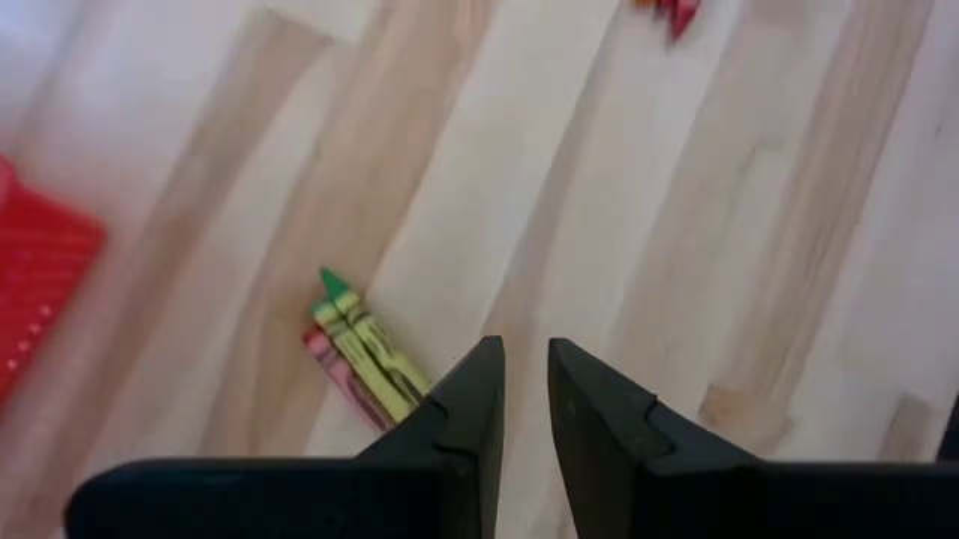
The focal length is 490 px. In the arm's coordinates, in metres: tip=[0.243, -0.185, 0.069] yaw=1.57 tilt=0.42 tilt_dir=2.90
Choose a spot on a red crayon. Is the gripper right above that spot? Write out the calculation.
Red crayon: at (318, 343)
Spot straight below the gripper: (491, 336)
Error right in the image ≈ -0.063 m
Error up in the image ≈ -0.002 m
Image right, in the arm's axes = (cos(yaw), sin(yaw)) = (cos(1.57), sin(1.57)) = (0.001, 1.000)
Image up, in the arm's axes = (-sin(yaw), cos(yaw)) = (-1.000, 0.001)
Move = error right × image right + error up × image up = -0.063 × (0.001, 1.000) + (-0.002) × (-1.000, 0.001) = (0.002, -0.063) m
Target = tip + move = (0.243, -0.185) + (0.002, -0.063) = (0.245, -0.248) m
Length of the move = √(0.002² + (-0.063)²) = 0.063 m
Lined up (within 0.02 m)? 0.063 ≥ 0.02, so no
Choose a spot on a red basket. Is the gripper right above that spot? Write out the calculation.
Red basket: at (51, 238)
Spot straight below the gripper: (491, 336)
Error right in the image ≈ -0.141 m
Error up in the image ≈ 0.033 m
Image right, in the arm's axes = (cos(yaw), sin(yaw)) = (cos(1.57), sin(1.57)) = (0.001, 1.000)
Image up, in the arm's axes = (-sin(yaw), cos(yaw)) = (-1.000, 0.001)
Move = error right × image right + error up × image up = -0.141 × (0.001, 1.000) + 0.033 × (-1.000, 0.001) = (-0.033, -0.141) m
Target = tip + move = (0.243, -0.185) + (-0.033, -0.141) = (0.210, -0.326) m
Length of the move = √((-0.033)² + (-0.141)²) = 0.145 m
Lined up (within 0.02 m)? 0.145 ≥ 0.02, so no
